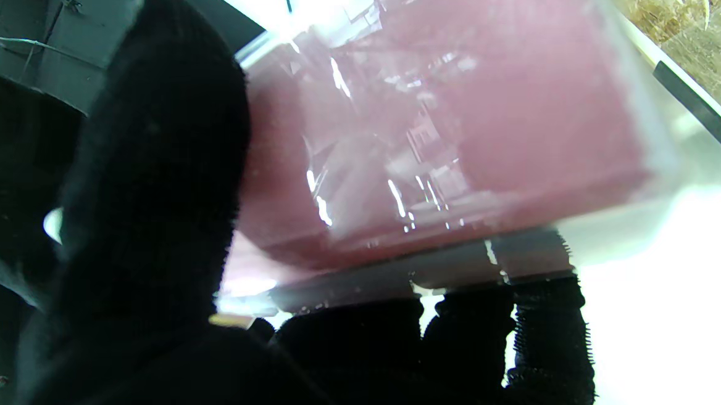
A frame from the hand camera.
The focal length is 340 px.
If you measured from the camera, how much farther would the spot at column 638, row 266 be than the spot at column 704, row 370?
Approximately 7 centimeters.
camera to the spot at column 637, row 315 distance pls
Approximately 45 centimeters.
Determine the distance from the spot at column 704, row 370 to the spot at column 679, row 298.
Approximately 8 centimeters.
